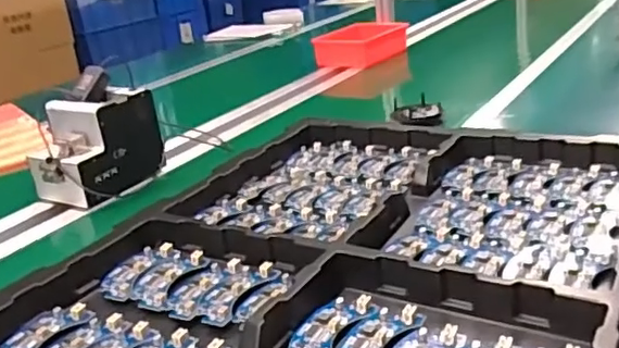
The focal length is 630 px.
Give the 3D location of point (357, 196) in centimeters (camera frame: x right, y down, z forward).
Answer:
(3.9, 1.8, 51.7)

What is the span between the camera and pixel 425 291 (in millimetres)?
377

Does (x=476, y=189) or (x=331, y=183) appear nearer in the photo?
(x=476, y=189)

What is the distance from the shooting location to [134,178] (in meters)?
0.99

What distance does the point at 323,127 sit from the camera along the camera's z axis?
0.65 m

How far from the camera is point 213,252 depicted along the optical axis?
1.509 ft

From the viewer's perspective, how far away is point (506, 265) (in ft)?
1.29

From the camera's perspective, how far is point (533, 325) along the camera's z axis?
0.34 m

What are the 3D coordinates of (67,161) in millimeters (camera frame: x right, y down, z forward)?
(-351, -18, 921)

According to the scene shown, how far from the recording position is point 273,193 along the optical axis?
21.40 inches

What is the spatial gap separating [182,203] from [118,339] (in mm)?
156

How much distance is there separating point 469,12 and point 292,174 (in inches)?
89.34

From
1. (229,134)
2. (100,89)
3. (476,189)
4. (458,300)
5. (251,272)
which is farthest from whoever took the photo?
(229,134)

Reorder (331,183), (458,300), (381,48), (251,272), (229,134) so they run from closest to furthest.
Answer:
1. (458,300)
2. (251,272)
3. (331,183)
4. (229,134)
5. (381,48)

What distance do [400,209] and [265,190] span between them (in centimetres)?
13.2

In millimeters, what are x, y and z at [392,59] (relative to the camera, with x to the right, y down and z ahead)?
(221, -305, 1689)

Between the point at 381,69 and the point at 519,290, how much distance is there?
1431 millimetres

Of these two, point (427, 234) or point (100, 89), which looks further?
point (100, 89)

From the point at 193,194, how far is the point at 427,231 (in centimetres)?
19.6

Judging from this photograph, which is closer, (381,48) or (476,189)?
(476,189)

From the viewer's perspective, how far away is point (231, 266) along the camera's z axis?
430mm

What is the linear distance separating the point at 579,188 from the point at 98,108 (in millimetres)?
716

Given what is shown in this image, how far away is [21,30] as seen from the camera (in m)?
2.53
